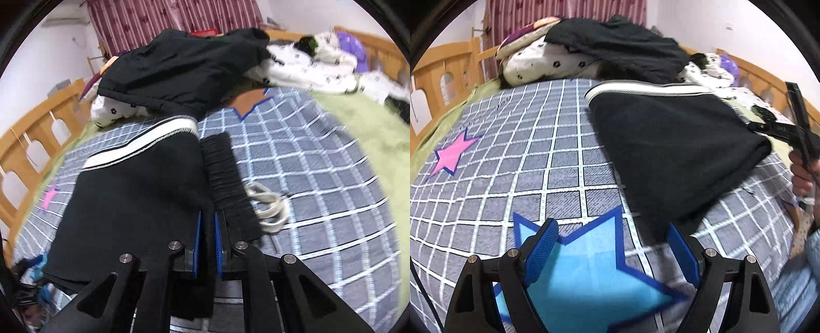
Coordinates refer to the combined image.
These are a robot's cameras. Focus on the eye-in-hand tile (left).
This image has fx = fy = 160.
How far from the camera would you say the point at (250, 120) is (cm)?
32.5 cm
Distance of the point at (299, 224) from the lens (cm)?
14.7 cm
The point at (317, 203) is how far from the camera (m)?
0.156 m
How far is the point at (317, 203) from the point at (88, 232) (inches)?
11.2 in
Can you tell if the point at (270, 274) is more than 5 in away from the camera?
no
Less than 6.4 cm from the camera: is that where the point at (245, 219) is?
no
